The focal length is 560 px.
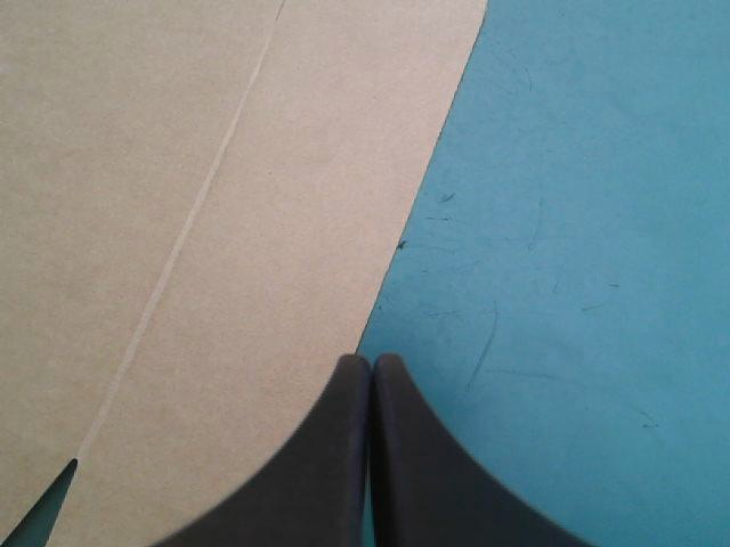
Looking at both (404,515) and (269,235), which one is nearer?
(404,515)

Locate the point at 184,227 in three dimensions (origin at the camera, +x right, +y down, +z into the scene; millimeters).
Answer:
(-88, -10, 279)

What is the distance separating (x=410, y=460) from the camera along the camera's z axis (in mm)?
79

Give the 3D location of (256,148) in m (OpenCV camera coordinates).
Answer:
(-0.054, -0.050, 0.285)

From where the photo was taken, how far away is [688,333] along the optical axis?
265 millimetres

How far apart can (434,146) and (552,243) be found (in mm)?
75

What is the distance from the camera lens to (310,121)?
0.942 ft

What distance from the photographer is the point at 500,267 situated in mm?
272

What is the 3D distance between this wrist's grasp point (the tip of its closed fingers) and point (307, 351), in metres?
0.15

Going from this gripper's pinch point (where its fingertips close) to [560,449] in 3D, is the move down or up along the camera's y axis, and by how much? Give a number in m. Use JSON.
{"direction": "down", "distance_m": 0.060}

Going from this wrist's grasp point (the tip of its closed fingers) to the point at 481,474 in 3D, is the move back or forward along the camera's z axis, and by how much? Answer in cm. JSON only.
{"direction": "back", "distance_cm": 4.6}

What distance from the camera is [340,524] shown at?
6.3 cm

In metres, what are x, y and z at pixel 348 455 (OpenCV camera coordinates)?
(-0.002, 0.030, 0.080)

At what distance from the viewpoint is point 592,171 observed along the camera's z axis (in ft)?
0.92

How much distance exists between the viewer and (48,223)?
279 mm

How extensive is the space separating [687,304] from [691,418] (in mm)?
52

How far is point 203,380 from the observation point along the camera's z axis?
0.872ft

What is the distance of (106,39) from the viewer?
0.30 metres

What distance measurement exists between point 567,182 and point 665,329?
0.08 metres

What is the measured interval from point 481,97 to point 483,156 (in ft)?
0.10

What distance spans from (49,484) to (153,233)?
123 mm

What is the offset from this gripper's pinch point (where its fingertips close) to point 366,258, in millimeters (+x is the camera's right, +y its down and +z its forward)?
(0, -27, 152)

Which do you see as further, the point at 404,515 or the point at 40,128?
the point at 40,128
